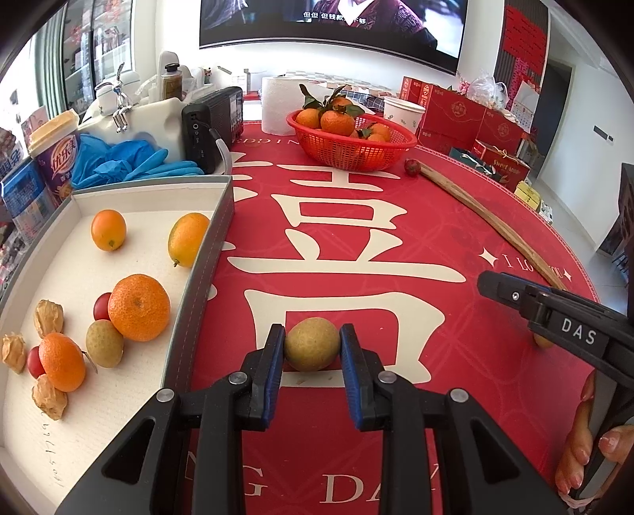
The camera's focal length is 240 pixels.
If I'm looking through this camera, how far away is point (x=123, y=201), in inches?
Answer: Maybe 7.2 in.
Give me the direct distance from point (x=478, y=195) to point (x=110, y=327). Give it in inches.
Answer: They're about 17.1 in apart.
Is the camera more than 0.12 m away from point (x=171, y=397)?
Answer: no
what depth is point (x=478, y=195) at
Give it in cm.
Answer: Its depth is about 29.1 cm.
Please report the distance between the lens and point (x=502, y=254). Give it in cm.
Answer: About 20.4 cm from the camera.
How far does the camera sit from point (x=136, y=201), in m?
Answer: Somewhere near 0.185 m.
